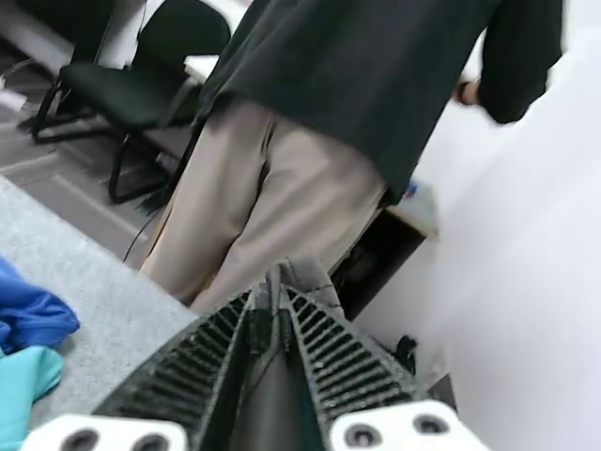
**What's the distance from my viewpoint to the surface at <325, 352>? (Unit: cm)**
10cm

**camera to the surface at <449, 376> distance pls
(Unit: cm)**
134cm

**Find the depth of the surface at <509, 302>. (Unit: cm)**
124cm

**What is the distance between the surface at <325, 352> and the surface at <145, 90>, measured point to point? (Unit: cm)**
190cm

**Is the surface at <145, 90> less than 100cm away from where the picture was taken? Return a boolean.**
False

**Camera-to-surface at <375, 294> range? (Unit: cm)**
148cm

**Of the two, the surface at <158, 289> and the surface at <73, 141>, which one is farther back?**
The surface at <73, 141>

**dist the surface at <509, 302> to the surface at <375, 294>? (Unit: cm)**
42cm

